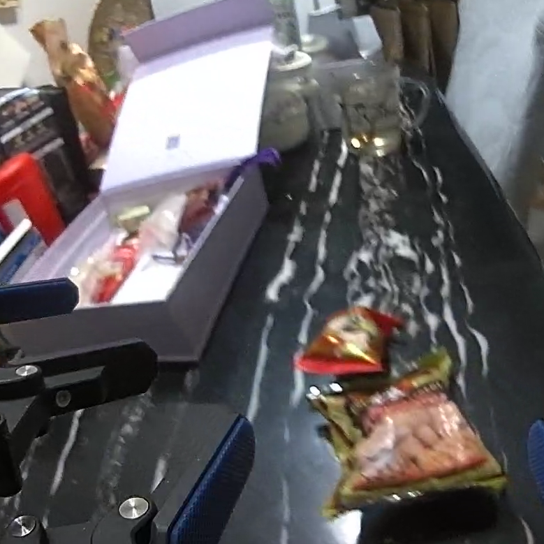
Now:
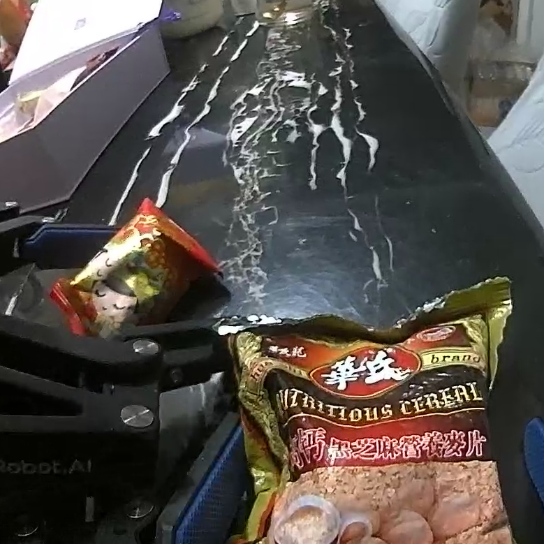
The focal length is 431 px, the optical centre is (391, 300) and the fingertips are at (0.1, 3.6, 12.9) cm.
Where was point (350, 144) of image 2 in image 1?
[464, 343]
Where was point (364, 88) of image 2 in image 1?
[467, 264]
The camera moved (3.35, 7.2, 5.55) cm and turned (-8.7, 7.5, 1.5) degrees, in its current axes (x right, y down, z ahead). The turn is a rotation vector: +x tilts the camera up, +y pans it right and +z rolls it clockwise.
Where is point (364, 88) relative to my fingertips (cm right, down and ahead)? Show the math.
In image 1: (467, 264)
Lens distortion: too large to triangulate
Depth by eye ≈ 28.2 cm
Right of the camera ≈ -1.9 cm
Down from the camera ≈ -15.2 cm
From the fingertips = (right, down, depth) − fingertips = (-1.9, -15.2, 28.2) − (0.1, 3.6, 12.9) = (-2.0, -18.8, 15.3) cm
Is that point where the fingertips would close? no
